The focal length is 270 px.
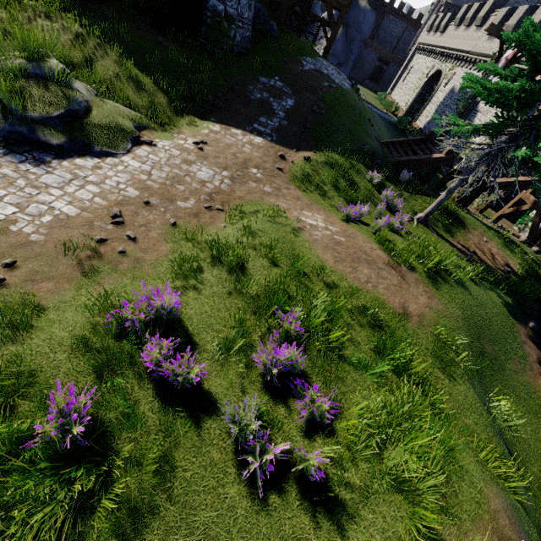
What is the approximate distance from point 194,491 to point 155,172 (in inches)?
309

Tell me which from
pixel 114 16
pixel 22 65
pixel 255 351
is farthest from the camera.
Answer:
pixel 114 16

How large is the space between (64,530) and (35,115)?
8607 mm

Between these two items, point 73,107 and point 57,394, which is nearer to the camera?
point 57,394

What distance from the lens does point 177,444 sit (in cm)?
362

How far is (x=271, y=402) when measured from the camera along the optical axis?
409 centimetres

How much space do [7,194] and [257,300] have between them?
5.69 metres

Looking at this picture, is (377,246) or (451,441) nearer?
(451,441)

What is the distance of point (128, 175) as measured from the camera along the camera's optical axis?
24.9ft

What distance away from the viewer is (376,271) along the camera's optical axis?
7.19m

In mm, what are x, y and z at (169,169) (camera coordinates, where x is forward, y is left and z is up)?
(8406, 3139, 3139)

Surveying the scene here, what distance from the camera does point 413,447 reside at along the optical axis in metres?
3.87

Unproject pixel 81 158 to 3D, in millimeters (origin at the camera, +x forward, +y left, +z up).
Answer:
(7312, 5107, 3028)

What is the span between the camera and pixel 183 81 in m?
12.0

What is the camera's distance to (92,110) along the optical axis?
816 cm

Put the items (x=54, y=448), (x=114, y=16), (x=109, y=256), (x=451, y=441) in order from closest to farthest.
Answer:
(x=54, y=448) → (x=451, y=441) → (x=109, y=256) → (x=114, y=16)

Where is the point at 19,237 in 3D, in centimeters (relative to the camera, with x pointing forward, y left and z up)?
(509, 474, 61)

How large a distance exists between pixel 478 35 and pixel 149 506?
41.0 m

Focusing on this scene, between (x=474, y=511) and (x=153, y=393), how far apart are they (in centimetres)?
447

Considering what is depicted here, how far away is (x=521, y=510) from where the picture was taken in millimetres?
4035

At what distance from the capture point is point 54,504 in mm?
2875

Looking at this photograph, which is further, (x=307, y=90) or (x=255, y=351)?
(x=307, y=90)

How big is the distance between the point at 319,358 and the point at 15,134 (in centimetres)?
885
